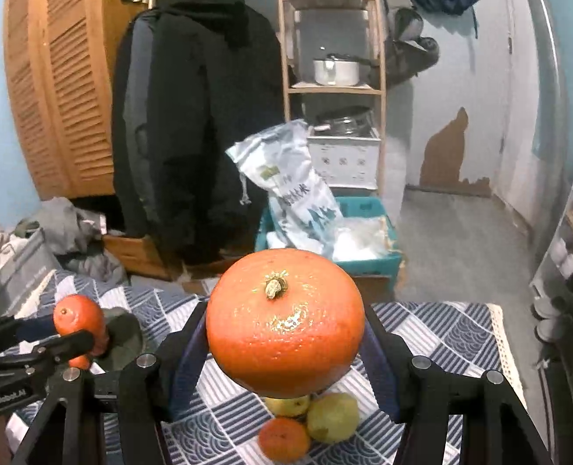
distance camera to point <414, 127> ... 138.4 cm
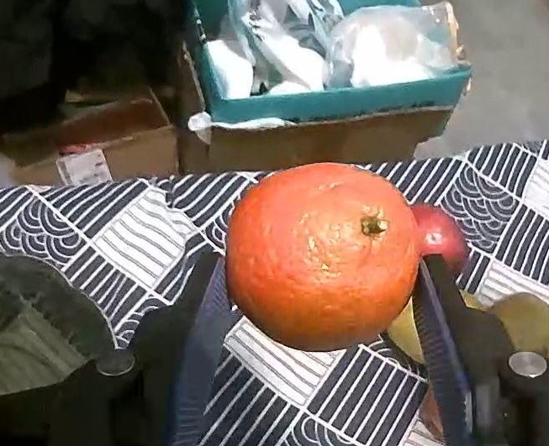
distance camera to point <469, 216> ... 47.0 cm
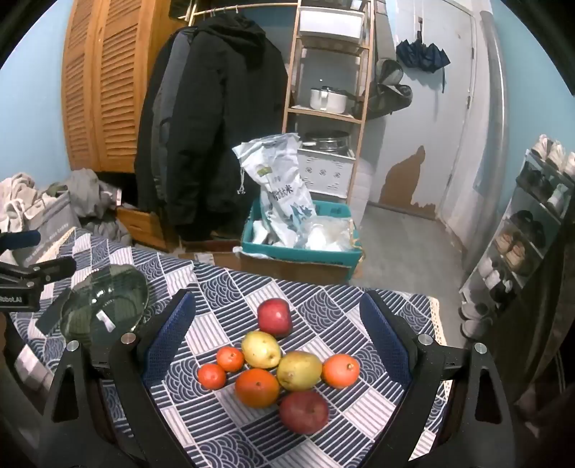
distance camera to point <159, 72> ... 53.9 cm
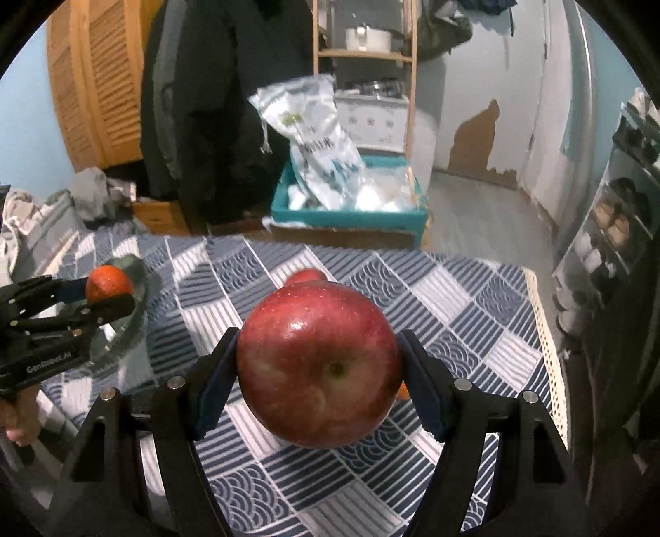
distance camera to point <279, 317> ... 9.1 cm
